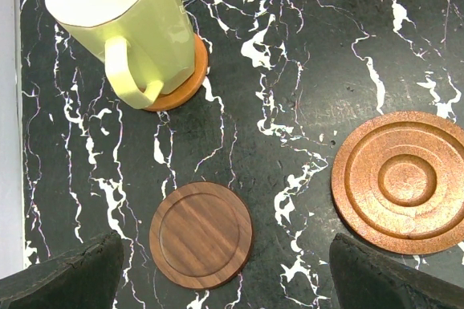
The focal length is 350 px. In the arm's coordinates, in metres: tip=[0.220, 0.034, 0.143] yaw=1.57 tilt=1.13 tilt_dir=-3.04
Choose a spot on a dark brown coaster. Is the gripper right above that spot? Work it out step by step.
Dark brown coaster: pixel (202, 229)
Where the gripper would land: (263, 258)
Gap right in the picture ≈ -0.048 m
Gap up in the picture ≈ 0.024 m
Picture right, in the arm's axes = (cos(yaw), sin(yaw)) = (cos(1.57), sin(1.57)) = (0.001, 1.000)
Picture up, in the arm's axes = (-sin(yaw), cos(yaw)) = (-1.000, 0.001)
Move = gap right × picture right + gap up × picture up = -0.048 × (0.001, 1.000) + 0.024 × (-1.000, 0.001) = (-0.024, -0.048) m
Target = tip + move = (0.220, 0.034) + (-0.024, -0.048) = (0.196, -0.014) m
Distance to move = √((-0.024)² + (-0.048)²) = 0.054 m
Lined up (within 0.02 m)? 0.054 ≥ 0.02, so no
